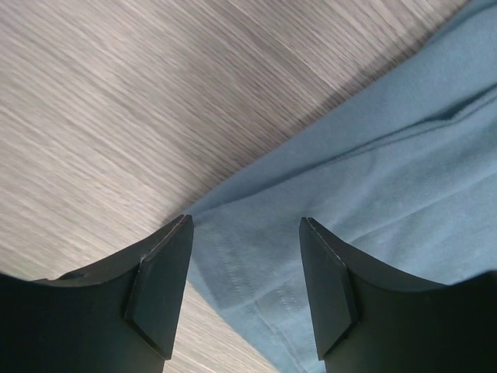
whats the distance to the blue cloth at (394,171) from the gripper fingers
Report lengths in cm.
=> 7.9 cm
